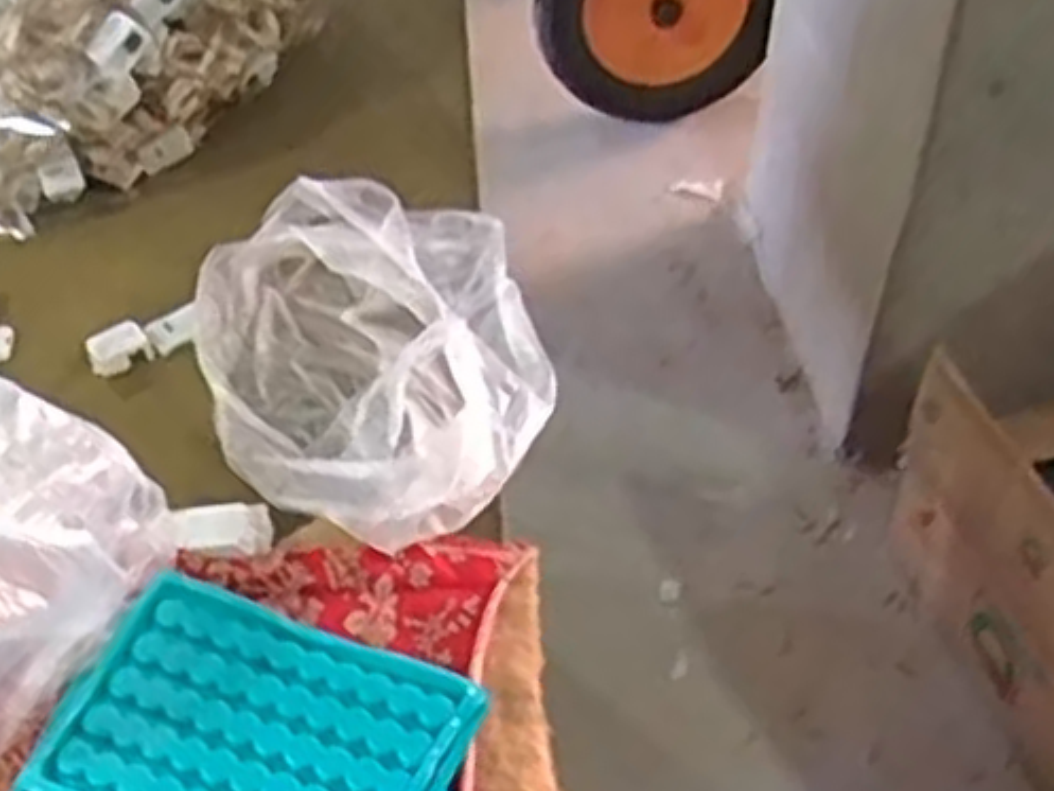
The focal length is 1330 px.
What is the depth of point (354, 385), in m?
0.528
